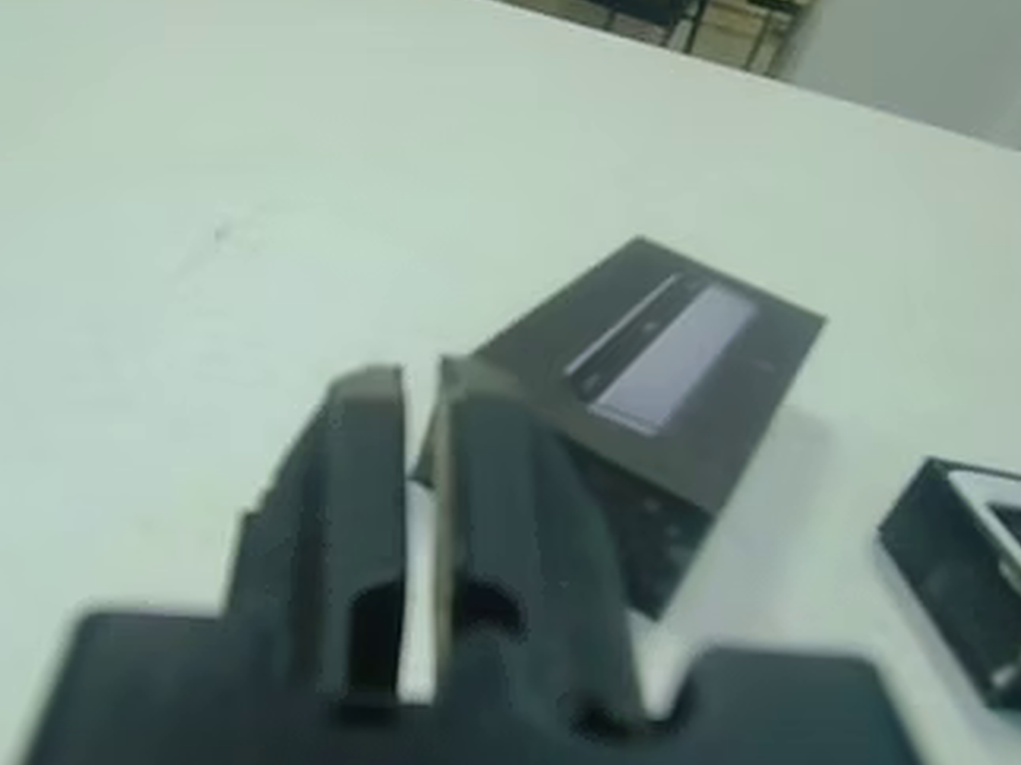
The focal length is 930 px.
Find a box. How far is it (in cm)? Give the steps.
Position in the image: (662, 361)
Endpoints: (500, 333), (742, 471)
Apparent size = sqrt((742 - 500)^2 + (471 - 333)^2) = 279 px
Actual size: about 5.3 cm
Depth = focal length * actual size / apparent size = 930 * 5.3 / 279 = 17.7 cm
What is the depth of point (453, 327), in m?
0.241
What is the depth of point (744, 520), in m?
0.203
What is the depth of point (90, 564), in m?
0.148
